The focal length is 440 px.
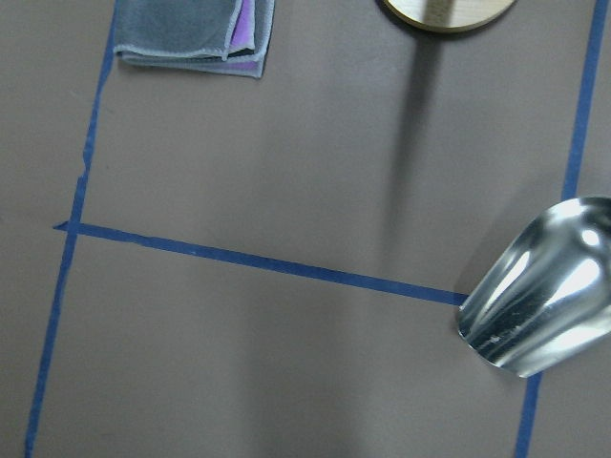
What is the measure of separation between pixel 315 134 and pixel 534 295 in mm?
210

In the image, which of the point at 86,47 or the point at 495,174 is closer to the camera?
the point at 495,174

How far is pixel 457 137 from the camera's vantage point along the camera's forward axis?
1.173 ft

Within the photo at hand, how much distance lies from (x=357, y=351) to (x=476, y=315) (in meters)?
0.097

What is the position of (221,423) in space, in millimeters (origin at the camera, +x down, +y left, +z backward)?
(163, 72, -369)

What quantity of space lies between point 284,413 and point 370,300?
117 millimetres

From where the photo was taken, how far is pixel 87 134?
0.393 meters

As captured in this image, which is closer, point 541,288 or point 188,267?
point 541,288

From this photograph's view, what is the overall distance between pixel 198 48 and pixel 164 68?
41 millimetres

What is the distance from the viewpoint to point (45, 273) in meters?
0.391

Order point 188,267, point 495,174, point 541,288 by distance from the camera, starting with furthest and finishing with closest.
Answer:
point 188,267
point 495,174
point 541,288

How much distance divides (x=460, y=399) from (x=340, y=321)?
11.2 centimetres

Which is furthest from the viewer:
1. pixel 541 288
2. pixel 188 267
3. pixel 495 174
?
pixel 188 267

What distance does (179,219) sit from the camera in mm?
380

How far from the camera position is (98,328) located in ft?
1.258

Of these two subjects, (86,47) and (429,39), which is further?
(86,47)

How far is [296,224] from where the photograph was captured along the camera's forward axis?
36.9cm

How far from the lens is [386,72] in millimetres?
367

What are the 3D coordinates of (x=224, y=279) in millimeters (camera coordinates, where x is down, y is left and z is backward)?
(44, 69, -374)

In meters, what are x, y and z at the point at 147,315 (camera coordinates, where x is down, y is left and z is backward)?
(0.076, 0.137, -0.379)

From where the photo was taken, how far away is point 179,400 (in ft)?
1.224

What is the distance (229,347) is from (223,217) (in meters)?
0.110

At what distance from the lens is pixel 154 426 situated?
0.374 m
